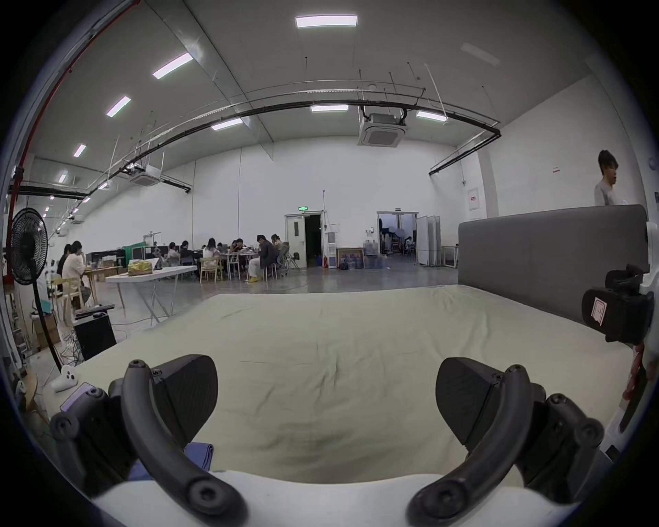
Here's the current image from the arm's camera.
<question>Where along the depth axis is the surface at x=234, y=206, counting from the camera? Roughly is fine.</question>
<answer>roughly 714 centimeters</answer>
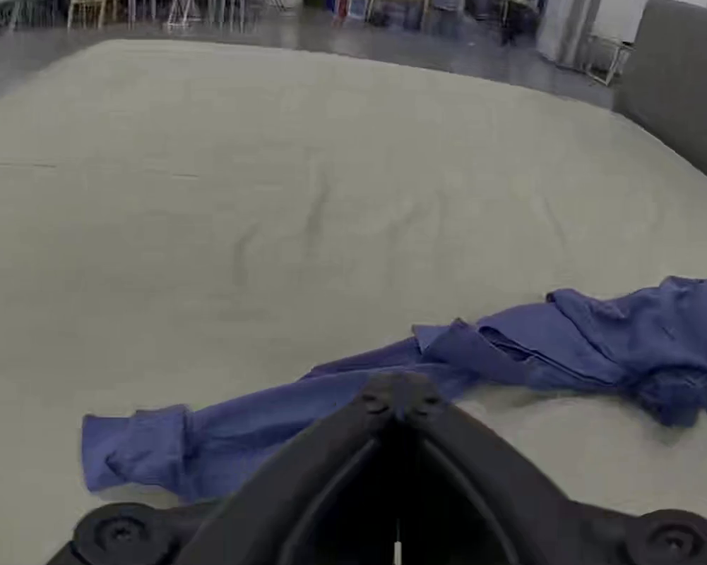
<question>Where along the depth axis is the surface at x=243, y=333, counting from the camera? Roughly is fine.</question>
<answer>roughly 34 centimeters</answer>
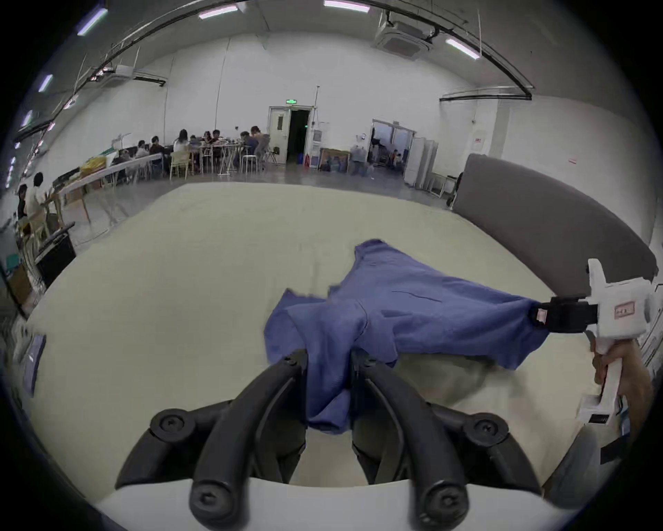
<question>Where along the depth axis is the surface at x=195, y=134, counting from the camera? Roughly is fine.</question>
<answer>roughly 492 centimeters</answer>
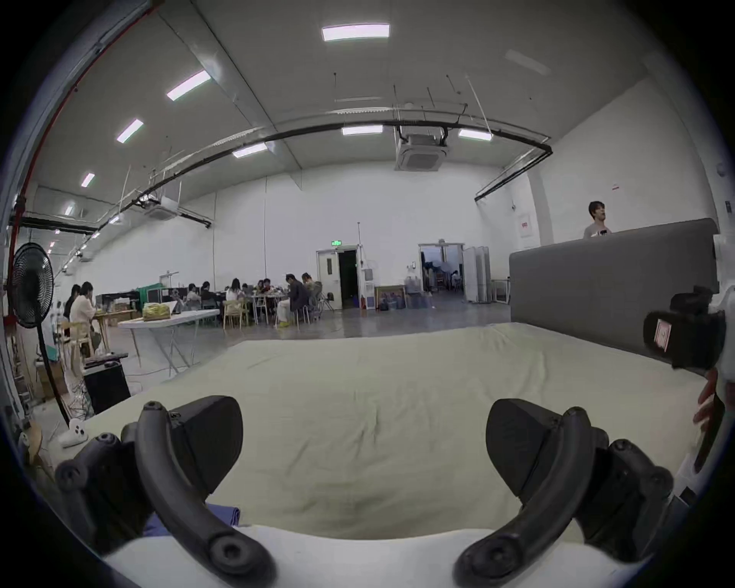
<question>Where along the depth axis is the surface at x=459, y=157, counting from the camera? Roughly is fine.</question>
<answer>roughly 669 centimeters</answer>
